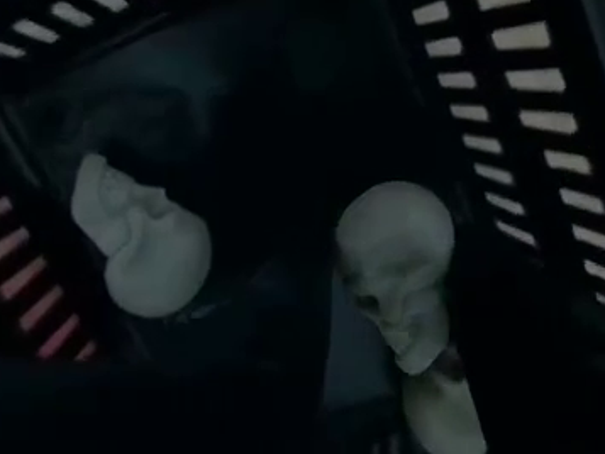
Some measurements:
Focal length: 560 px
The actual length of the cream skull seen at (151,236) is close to 29 mm.
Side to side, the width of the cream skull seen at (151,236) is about 18 mm.
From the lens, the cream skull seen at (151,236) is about 104 mm away.
